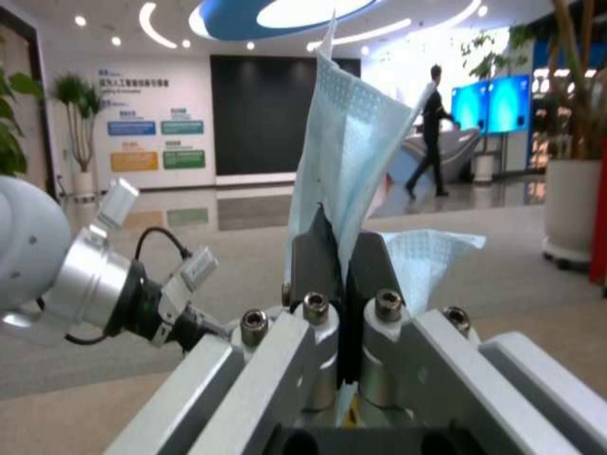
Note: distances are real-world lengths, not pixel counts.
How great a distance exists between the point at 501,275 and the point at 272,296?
4.244 ft

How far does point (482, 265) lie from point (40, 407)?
215.4 centimetres

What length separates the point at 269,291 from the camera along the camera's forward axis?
5.705 feet

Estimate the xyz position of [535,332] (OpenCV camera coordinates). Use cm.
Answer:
(89.3, 30.7, 117.2)

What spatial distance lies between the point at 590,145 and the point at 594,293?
0.68 m

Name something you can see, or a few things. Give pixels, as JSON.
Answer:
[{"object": "mask", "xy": [345, 145]}]

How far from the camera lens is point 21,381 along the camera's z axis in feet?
3.42

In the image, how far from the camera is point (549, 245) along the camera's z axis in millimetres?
1826

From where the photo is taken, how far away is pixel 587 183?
63.81 inches

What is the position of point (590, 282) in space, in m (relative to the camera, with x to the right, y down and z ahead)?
(1.476, 0.218, 1.571)

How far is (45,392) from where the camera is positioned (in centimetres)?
98.6

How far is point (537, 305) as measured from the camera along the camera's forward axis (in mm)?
1375

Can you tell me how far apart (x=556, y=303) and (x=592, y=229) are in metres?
0.53

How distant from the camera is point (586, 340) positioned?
43.73 inches

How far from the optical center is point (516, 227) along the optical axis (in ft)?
9.06
